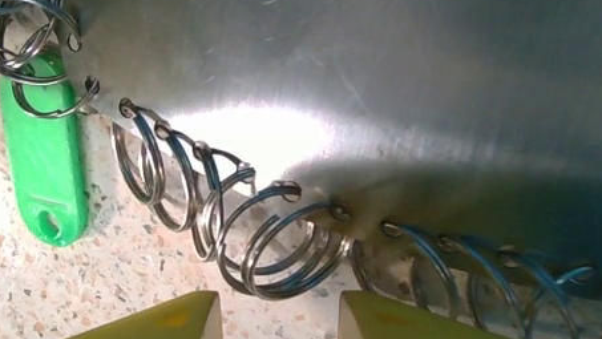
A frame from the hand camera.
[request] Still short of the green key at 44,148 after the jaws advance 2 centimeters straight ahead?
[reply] Yes
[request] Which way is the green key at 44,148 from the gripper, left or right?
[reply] left
